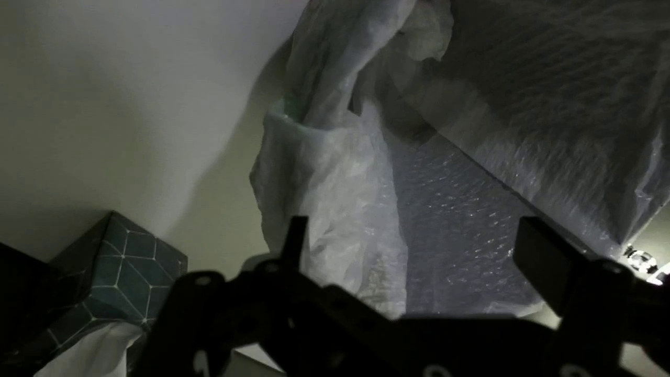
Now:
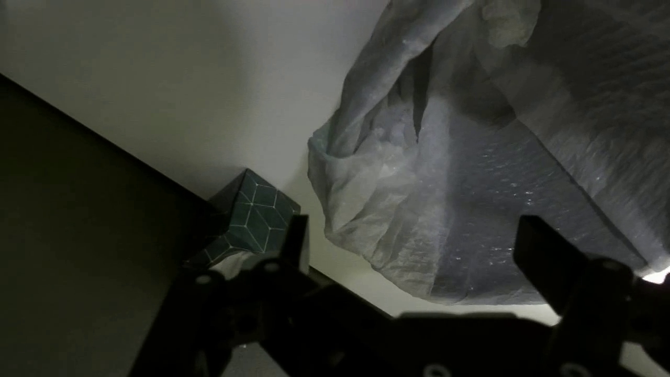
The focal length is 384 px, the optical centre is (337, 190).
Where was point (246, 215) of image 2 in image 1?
[116, 272]
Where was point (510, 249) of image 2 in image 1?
[465, 264]
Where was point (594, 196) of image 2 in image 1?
[532, 198]
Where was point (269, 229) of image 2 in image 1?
[150, 288]
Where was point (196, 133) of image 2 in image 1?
[34, 165]
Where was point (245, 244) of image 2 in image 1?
[116, 312]
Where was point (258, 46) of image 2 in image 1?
[136, 47]
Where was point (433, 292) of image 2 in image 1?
hidden
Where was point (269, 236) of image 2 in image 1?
[150, 297]
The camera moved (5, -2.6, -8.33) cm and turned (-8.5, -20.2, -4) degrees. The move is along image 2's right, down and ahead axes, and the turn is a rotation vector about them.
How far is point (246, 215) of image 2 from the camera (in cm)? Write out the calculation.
In image 1: (116, 272)
Lens distortion: small
Without the rotation = (116, 272) rotated by (8.5, 20.2, 4) degrees = (271, 198)
Disparity in x = 271 - 246 = 25 px
Pixels from centre = 271 - 337 = -66 px
Depth = (focal length · move right - pixels from centre · move ahead) / disparity = (384 · 5 - (-66) · (-8.33)) / 25 = (1920 - 549.78) / 25 = 1370.22 / 25 = 54.8 cm
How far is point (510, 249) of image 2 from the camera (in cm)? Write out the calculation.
In image 1: (465, 264)
Lens distortion: small
Without the rotation = (465, 264) rotated by (8.5, 20.2, 4) degrees = (634, 230)
Disparity in x = 634 - 510 = 124 px
Pixels from centre = 634 - 337 = 297 px
Depth = (focal length · move right - pixels from centre · move ahead) / disparity = (384 · 5 - 297 · (-8.33)) / 124 = (1920 - (-2474.01)) / 124 = 4394.01 / 124 = 35.4 cm
